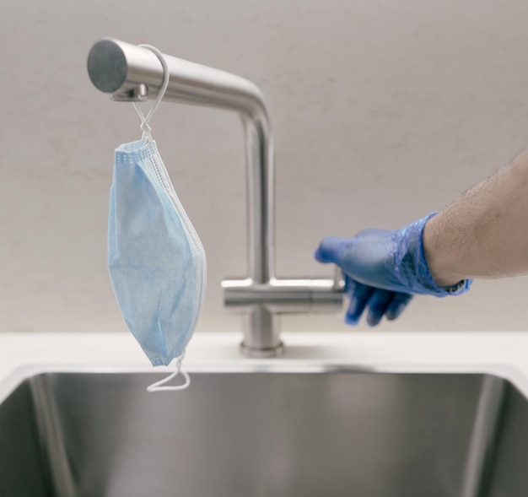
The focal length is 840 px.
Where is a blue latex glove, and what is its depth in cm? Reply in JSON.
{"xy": [383, 270], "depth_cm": 79.2}
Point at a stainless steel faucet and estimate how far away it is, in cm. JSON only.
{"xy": [252, 109], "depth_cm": 76.1}
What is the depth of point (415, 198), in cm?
90.5
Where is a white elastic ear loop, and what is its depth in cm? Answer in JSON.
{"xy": [159, 95], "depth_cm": 61.1}
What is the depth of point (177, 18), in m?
0.855
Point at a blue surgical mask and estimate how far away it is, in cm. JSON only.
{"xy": [153, 253], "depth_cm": 64.0}
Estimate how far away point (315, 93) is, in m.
0.874
